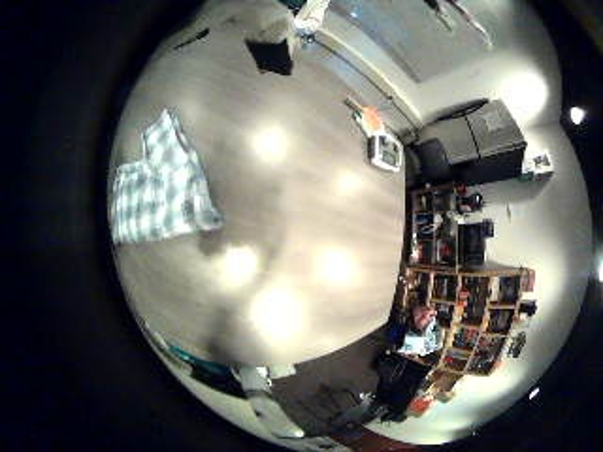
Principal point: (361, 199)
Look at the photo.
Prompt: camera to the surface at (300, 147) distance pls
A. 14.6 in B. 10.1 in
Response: A

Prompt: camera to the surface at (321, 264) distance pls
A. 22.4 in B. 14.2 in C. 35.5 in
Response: B

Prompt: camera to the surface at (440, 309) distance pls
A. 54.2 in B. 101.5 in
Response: A

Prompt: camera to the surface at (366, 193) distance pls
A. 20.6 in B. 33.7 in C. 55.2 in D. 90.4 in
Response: A

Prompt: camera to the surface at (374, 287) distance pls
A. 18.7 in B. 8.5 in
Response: A

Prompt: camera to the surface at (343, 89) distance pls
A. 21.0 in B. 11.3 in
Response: A

